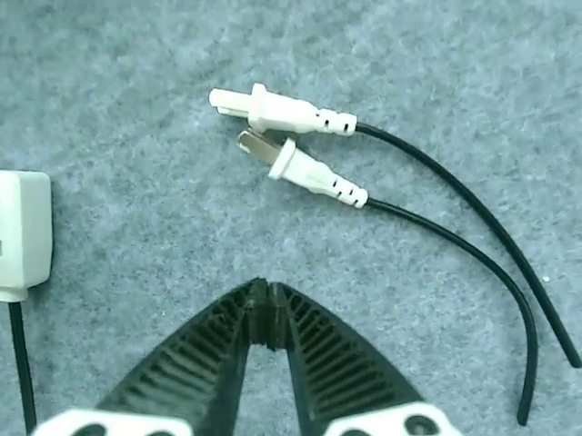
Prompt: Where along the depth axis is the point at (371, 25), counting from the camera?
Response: I'd say 0.151 m.

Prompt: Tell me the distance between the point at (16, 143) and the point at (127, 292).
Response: That's roughly 0.078 m.

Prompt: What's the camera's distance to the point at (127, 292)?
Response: Its depth is about 0.178 m.

